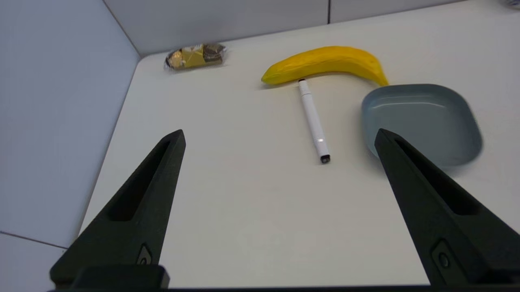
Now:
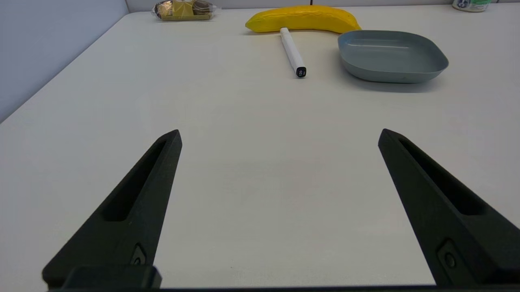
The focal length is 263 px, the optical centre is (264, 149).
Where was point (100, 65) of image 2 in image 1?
[133, 153]
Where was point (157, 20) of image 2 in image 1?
[169, 70]
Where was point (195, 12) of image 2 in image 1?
[206, 60]
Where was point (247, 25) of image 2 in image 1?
[263, 80]
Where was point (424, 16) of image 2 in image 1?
[462, 23]
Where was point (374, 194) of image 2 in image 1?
out of view
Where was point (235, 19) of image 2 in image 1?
[249, 60]
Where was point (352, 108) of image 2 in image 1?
[378, 207]
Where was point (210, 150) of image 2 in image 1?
[252, 275]
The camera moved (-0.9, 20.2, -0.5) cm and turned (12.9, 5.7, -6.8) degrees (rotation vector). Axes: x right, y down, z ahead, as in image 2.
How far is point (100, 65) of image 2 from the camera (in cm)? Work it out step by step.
In image 1: (133, 153)
Lens distortion: small
With the camera's turn undone = (133, 153) rotated by (-12.9, -5.7, 6.8) degrees = (92, 197)
Disparity in y = 197 - 65 = 132 px
Pixels from centre = 197 - 149 = 48 px
Depth = (focal length * move down - pixels from centre * move ahead) / disparity = (263 * 20.2 - 48 * (-0.5)) / 132 = (5312.6 - (-24)) / 132 = 5336.6 / 132 = 40.4 cm
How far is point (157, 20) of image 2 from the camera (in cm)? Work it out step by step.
In image 1: (169, 70)
Lens distortion: small
With the camera's turn undone = (169, 70) rotated by (-12.9, -5.7, 6.8) degrees = (150, 118)
Disparity in y = 118 - 20 = 98 px
Pixels from centre = 118 - 149 = -31 px
Depth = (focal length * move down - pixels from centre * move ahead) / disparity = (263 * 20.2 - (-31) * (-0.5)) / 98 = (5312.6 - 15.5) / 98 = 5297.1 / 98 = 54.1 cm
